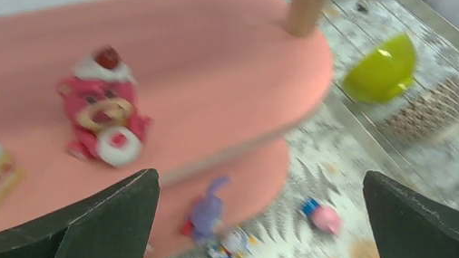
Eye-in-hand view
lateral correction for the red-and-white hat = left
fingertip plane to the red-and-white hat (centimetres) = 6.0
gripper lateral delta to the strawberry-hatted pink toy @ (324, 216) (centimetres; positive means left) = -6.9
